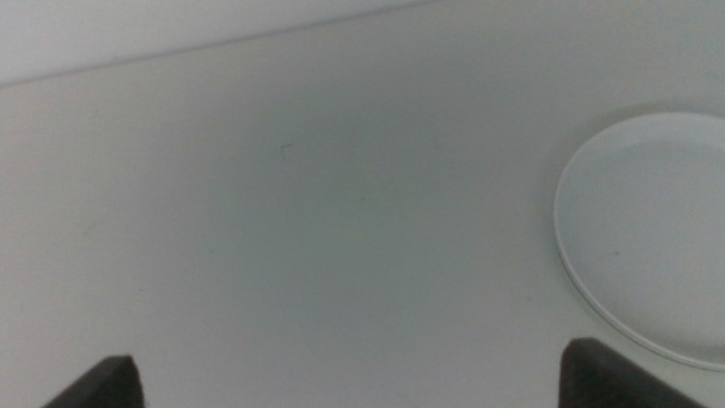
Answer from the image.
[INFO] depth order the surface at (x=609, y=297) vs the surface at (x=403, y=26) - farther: surface at (x=403, y=26)
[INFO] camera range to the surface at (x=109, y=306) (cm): 45.0
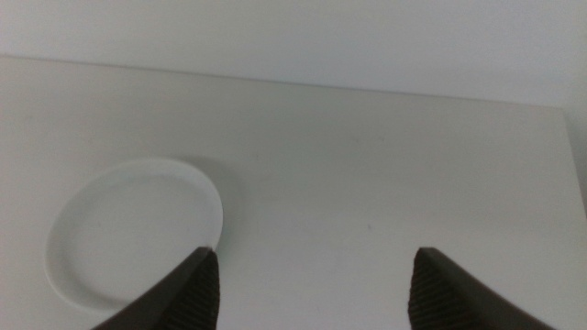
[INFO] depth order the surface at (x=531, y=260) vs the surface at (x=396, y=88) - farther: surface at (x=396, y=88)
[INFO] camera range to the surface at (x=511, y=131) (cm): 52.1
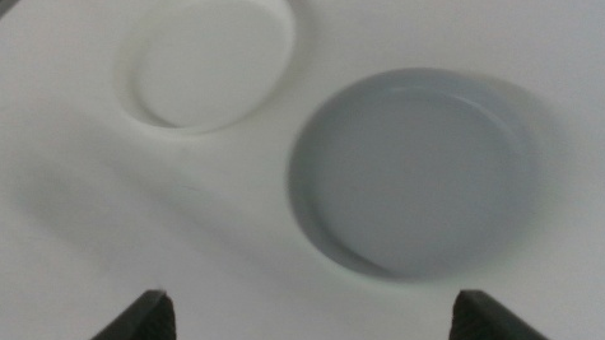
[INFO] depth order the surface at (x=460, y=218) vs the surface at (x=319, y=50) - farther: surface at (x=319, y=50)
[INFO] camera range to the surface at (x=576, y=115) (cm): 44.1
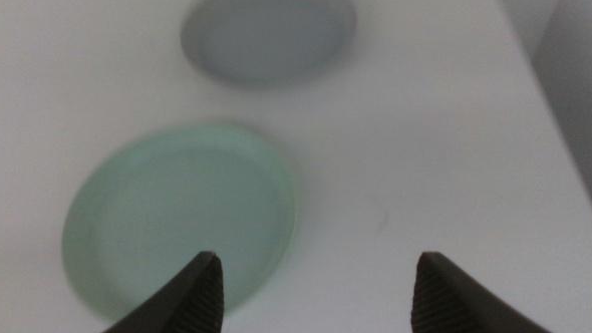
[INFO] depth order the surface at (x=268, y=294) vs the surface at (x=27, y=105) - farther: surface at (x=27, y=105)
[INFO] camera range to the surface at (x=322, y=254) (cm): 34.6
